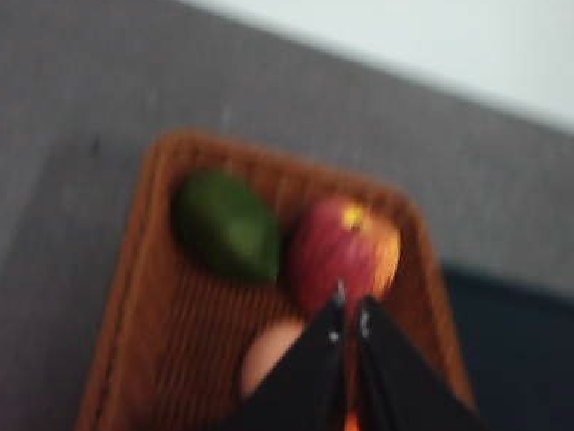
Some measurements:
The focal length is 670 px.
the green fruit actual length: 7.8 centimeters.
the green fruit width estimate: 5.2 centimeters.
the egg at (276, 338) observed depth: 36.9 centimeters.
